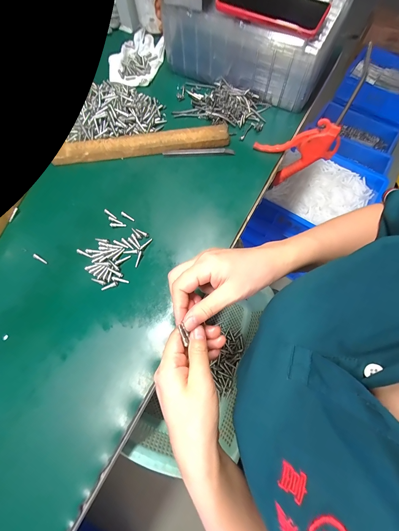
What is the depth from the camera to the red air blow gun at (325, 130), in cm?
37.8
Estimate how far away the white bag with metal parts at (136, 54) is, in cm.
49.5
